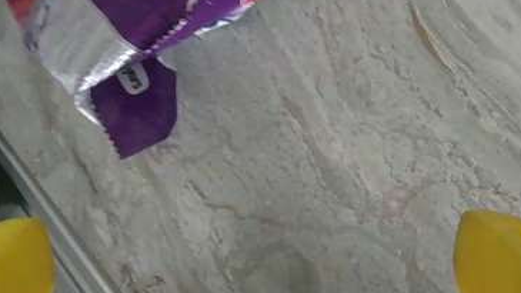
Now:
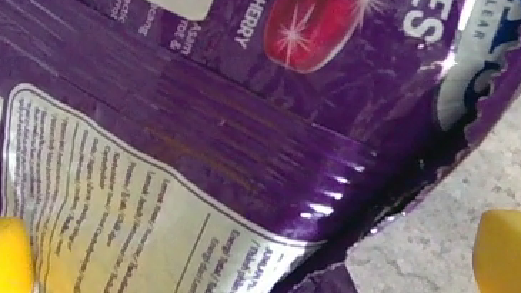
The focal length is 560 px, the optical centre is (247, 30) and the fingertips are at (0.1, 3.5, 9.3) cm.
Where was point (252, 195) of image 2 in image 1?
[122, 26]
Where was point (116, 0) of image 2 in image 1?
out of view
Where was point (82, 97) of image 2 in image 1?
out of view
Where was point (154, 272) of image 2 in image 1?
[86, 51]
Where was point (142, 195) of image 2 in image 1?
[91, 23]
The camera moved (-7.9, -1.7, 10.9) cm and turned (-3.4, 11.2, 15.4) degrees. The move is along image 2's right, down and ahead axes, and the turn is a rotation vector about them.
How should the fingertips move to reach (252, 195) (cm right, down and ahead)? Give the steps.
Same point in image 1: (122, 26)
Lens distortion: small
With the camera's turn undone = (122, 26) rotated by (3.4, -11.2, -15.4) degrees = (1, 43)
Parallax in x = 1 - 252 = -251 px
Pixels from centre = 1 - 247 = -246 px
Depth = (focal length · move right - pixels from centre · move ahead) / parallax = (560 · (-7.9) - (-246) · 10.9) / (-251) = (-4424 - (-2681.4)) / (-251) = -1742.6 / (-251) = 6.9 cm
Right of the camera = (x - centre x) · depth / focal length = (252 - 247) · 6.9 / 560 = 0.1 cm
Down from the camera = (y - centre y) · depth / focal length = (195 - 30) · 6.9 / 560 = 2.0 cm
From the fingertips = (right, down, depth) - fingertips = (0.1, 2.0, 6.9) - (0.1, 3.5, 9.3) = (0.0, -1.5, -2.4) cm
Between the fingers? no
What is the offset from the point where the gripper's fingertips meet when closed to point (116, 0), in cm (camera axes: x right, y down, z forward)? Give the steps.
Same point in image 1: out of view, so can't triangulate
Depth ≈ 8.2 cm
Right of the camera = (x - centre x) · depth / focal length = (116 - 247) · 8.2 / 560 = -1.9 cm
Down from the camera = (y - centre y) · depth / focal length = (0 - 30) · 8.2 / 560 = -0.4 cm
From the fingertips = (right, down, depth) - fingertips = (-1.9, -0.4, 8.2) - (0.1, 3.5, 9.3) = (-2.0, -3.9, -1.1) cm
Between the fingers? no
